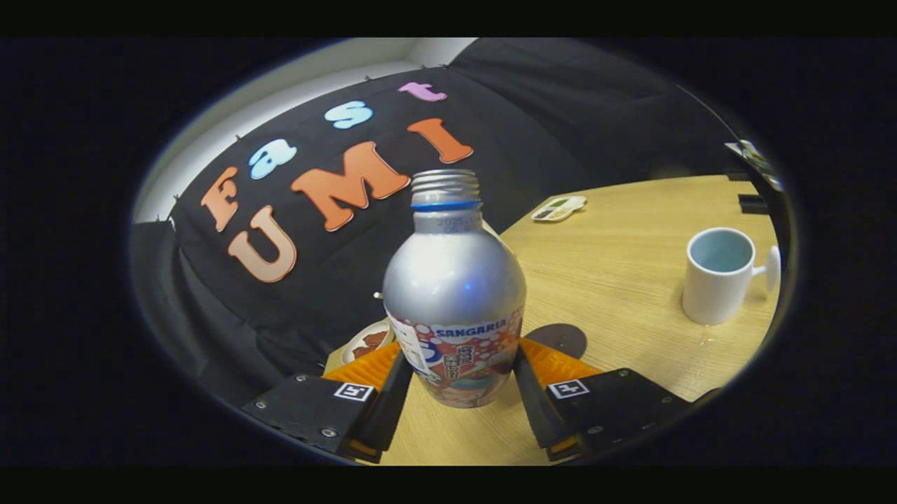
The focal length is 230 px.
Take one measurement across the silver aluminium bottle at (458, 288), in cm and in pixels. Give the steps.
True span ≈ 5.9 cm
Edges: (385, 277), (524, 298)
Span in the image = √((524 − 385)² + (298 − 277)²) = 141 px
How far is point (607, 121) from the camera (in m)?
0.453
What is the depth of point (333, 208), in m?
0.576
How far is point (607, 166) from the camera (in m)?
0.556
